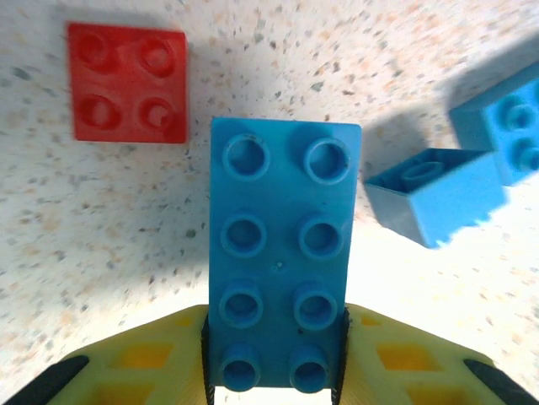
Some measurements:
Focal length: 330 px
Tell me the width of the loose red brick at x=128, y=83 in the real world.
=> The loose red brick at x=128, y=83: about 3.2 centimeters.
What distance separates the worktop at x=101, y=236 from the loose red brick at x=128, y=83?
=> I'd say 5.6 centimeters.
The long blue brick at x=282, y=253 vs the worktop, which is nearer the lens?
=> The nearer one is the long blue brick.
